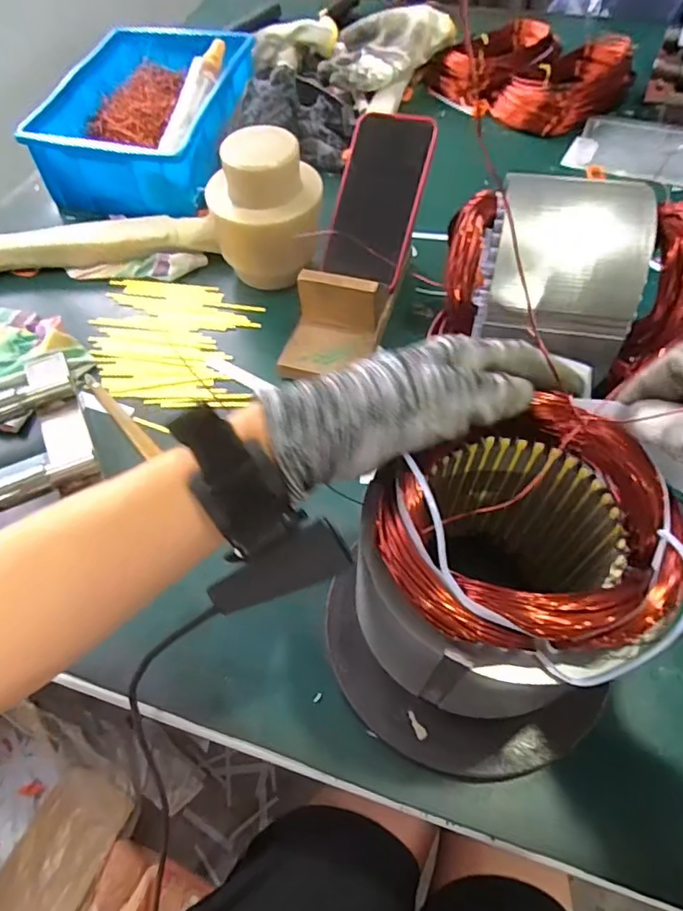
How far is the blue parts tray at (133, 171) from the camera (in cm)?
70.7
